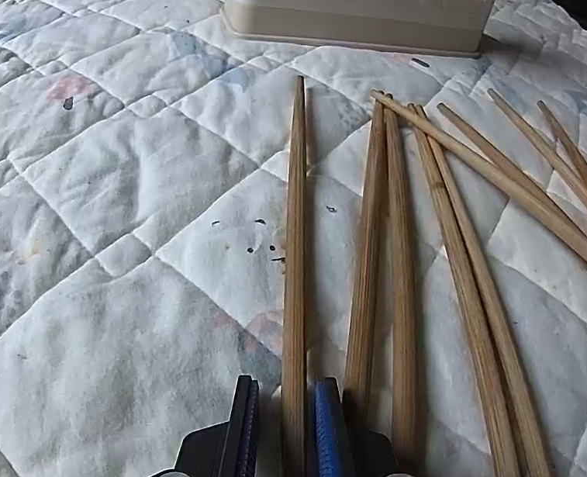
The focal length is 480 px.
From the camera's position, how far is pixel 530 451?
0.118m

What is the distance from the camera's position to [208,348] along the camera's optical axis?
0.133 meters

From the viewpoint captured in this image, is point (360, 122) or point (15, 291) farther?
point (360, 122)

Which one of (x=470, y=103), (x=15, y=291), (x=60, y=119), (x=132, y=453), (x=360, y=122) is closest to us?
(x=132, y=453)

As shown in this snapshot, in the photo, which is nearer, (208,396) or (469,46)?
(208,396)

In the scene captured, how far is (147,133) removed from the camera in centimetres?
19.9

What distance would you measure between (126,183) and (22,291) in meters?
0.059

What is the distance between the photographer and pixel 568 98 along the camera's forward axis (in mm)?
322

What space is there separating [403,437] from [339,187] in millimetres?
103

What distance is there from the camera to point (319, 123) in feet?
0.728

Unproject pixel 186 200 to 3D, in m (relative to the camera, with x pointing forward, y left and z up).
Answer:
(0.173, 0.039, 0.014)

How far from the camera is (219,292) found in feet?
0.485

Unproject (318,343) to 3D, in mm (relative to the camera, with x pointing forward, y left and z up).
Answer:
(140, -7, -31)

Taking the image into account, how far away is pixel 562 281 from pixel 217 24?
25.4cm

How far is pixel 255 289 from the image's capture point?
0.150m

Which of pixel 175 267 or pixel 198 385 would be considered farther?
pixel 175 267

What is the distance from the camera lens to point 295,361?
131mm

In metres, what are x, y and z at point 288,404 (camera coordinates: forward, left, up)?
(0.122, 0.001, -0.044)

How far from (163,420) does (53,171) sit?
0.115m

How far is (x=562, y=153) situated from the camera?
0.255 meters

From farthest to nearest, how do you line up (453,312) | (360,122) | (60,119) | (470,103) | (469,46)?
(469,46) > (470,103) > (360,122) > (60,119) > (453,312)

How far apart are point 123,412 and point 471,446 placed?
0.099 meters

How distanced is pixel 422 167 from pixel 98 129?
0.146 m
